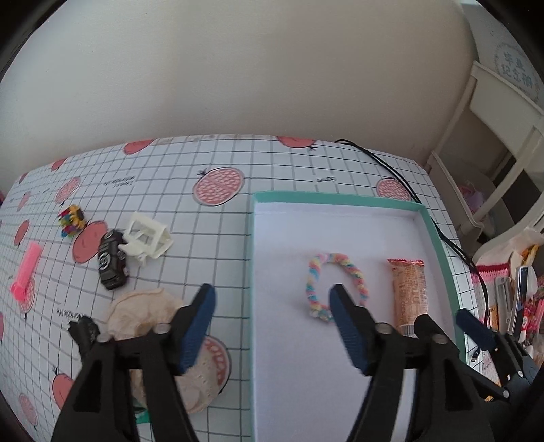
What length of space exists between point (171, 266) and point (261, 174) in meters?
0.159

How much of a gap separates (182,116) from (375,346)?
1.484ft

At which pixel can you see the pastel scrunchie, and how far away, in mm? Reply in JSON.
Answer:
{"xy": [312, 276], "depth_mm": 188}

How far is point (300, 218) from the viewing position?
0.227 metres

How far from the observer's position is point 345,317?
0.089m

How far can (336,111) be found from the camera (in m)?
0.326

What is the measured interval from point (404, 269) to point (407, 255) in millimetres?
36

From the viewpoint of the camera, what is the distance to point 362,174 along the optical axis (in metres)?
0.285

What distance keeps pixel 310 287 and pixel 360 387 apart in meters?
0.111

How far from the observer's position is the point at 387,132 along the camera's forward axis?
1.121 ft

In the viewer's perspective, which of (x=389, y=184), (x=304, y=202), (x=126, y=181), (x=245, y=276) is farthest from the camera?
(x=389, y=184)

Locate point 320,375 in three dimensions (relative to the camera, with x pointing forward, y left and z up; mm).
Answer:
(146, -42, -122)

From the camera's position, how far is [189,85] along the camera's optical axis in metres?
0.292

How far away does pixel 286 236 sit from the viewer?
0.216 m

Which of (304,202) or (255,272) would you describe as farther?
(304,202)

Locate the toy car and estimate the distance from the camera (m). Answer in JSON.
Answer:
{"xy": [111, 260], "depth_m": 0.165}

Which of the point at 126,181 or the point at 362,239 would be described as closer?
the point at 362,239

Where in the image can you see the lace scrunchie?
[146,313]

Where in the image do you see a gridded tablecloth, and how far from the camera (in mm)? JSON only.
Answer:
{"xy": [190, 218], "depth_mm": 225}

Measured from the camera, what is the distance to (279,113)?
13.54 inches

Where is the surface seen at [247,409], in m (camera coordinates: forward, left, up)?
(0.129, 0.020, -0.147)
